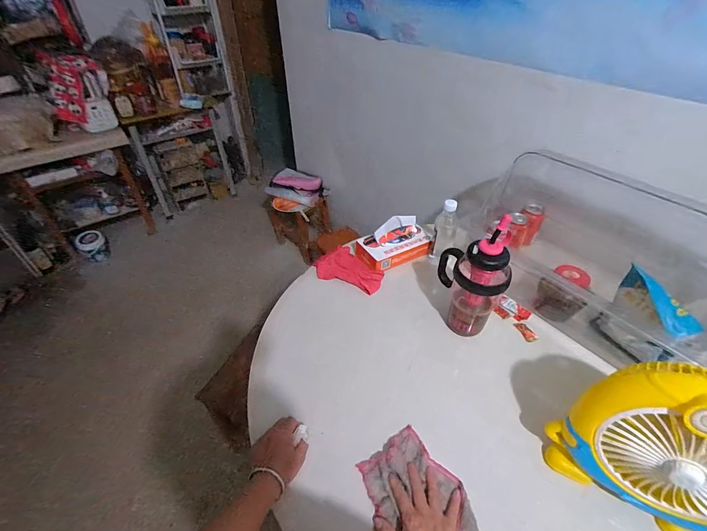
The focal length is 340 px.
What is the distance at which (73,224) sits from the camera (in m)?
2.257

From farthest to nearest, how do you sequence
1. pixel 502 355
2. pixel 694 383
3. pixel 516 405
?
1. pixel 502 355
2. pixel 516 405
3. pixel 694 383

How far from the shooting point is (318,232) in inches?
78.10

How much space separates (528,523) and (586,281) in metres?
0.493

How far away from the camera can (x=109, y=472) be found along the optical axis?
76.0 centimetres

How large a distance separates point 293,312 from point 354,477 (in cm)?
38.4

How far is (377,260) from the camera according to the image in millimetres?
908

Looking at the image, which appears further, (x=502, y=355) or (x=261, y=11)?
(x=261, y=11)

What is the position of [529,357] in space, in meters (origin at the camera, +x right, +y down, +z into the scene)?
(0.379, 0.200, 0.741)

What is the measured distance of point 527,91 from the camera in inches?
38.73

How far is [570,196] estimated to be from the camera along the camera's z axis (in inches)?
35.99

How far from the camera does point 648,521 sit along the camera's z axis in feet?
1.728

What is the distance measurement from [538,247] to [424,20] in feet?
2.516

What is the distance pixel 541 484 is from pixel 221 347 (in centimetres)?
150.8

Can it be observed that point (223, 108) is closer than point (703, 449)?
No

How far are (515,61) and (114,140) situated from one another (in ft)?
6.856

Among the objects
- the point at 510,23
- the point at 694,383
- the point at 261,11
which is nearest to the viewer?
the point at 694,383

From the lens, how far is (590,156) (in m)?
1.019

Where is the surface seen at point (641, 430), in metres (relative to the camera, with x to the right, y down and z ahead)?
(0.382, 0.219, 0.455)

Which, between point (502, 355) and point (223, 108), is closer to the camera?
point (502, 355)

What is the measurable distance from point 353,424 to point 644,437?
43.3 centimetres

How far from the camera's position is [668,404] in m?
0.425

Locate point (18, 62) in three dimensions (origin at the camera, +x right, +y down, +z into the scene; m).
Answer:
(-1.685, -1.017, 1.718)
